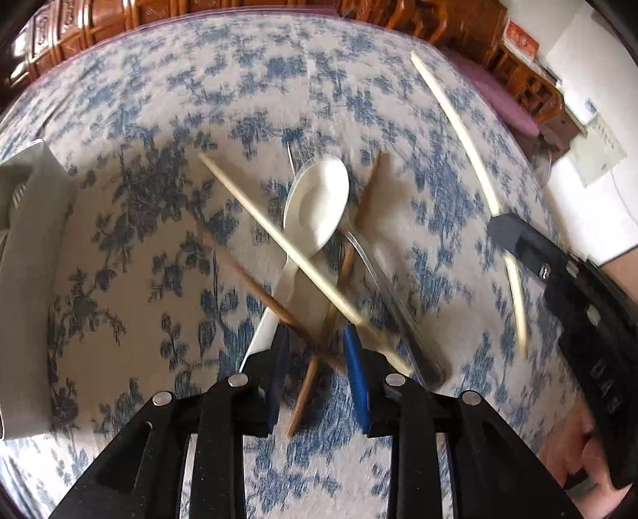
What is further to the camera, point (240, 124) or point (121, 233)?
point (240, 124)

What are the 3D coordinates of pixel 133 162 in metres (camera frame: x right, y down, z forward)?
(-0.143, -0.077, 0.147)

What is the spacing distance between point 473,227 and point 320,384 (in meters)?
0.174

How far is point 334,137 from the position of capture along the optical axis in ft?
0.619

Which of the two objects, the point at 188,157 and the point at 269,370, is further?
the point at 188,157

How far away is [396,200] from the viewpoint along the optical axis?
17.7 centimetres

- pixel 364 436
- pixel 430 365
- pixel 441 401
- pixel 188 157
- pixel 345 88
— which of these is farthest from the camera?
pixel 345 88

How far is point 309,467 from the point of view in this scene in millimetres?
103

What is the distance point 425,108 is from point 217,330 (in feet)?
1.012

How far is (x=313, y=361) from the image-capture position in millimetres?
127

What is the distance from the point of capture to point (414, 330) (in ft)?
0.466

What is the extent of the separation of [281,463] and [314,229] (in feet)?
0.440

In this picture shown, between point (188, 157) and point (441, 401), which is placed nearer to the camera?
point (441, 401)

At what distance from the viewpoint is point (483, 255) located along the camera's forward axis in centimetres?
17.9

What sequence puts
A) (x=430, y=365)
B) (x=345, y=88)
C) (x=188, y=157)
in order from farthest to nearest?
(x=345, y=88) > (x=188, y=157) > (x=430, y=365)

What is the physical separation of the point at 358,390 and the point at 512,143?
0.432 m

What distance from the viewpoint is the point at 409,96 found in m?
0.247

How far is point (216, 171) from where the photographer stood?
155 mm

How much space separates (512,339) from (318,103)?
0.875ft

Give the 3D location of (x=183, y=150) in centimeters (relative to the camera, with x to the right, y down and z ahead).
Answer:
(-10.1, -8.3, 15.9)

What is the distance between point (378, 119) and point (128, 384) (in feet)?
0.930

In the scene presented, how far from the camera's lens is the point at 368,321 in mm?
139

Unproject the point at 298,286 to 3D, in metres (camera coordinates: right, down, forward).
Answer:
(-0.011, 0.015, 0.140)
